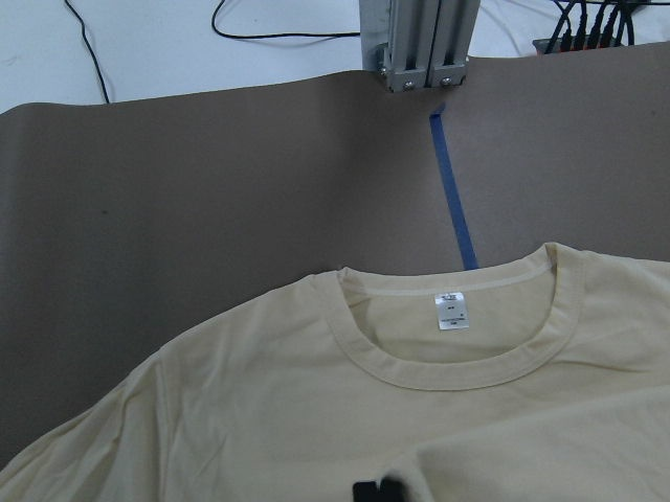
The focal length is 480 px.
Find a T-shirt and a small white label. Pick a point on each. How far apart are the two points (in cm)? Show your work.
T-shirt: pixel (510, 382), depth ≈ 31.8 cm
Small white label: pixel (452, 313), depth ≈ 34.0 cm
Offset across the image ≈ 5.4 cm
Depth offset = 34.0 - 31.8 = 2.2 cm
Total distance = sqrt(offset across the image^2 + depth offset^2) = sqrt(5.4^2 + 2.2^2) = 5.8 cm
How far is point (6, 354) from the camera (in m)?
0.342
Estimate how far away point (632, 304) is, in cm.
33.7
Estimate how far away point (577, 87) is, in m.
0.424
